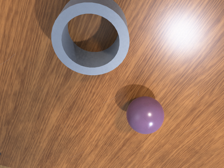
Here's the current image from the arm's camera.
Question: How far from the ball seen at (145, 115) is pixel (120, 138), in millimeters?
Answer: It's about 147 millimeters.

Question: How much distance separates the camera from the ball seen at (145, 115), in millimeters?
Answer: Depth: 334 millimeters.

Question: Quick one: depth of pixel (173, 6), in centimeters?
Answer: 29.0 centimeters from the camera.

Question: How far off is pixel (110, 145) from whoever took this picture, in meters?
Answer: It's roughly 0.471 meters from the lens.

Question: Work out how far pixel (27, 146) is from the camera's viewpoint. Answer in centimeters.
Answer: Estimated at 47.2 centimeters.

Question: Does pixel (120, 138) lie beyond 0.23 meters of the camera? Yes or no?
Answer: Yes.

